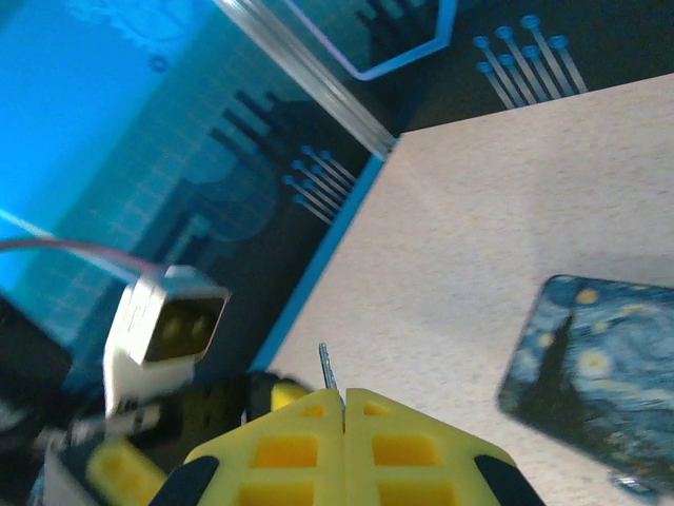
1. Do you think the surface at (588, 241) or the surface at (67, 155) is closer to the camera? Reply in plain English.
The nearer to the camera, of the surface at (588, 241) and the surface at (67, 155), is the surface at (588, 241).
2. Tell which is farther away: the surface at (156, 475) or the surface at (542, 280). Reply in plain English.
Seen from the camera, of the surface at (156, 475) and the surface at (542, 280) the further one is the surface at (542, 280).
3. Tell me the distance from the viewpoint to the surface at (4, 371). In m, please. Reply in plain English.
Along the camera's viewing axis, the surface at (4, 371) is 0.21 meters out.
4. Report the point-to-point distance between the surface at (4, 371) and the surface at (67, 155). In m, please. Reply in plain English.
In the real scene, the surface at (4, 371) and the surface at (67, 155) are separated by 0.53 meters, point to point.
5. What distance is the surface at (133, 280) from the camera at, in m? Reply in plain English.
From the viewpoint of this photo, the surface at (133, 280) is 0.69 meters away.
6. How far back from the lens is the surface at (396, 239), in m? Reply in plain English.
Seen from the camera, the surface at (396, 239) lies at a depth of 0.68 meters.
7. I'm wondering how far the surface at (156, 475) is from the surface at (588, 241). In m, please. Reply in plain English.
The Euclidean distance from the surface at (588, 241) to the surface at (156, 475) measures 0.44 meters.
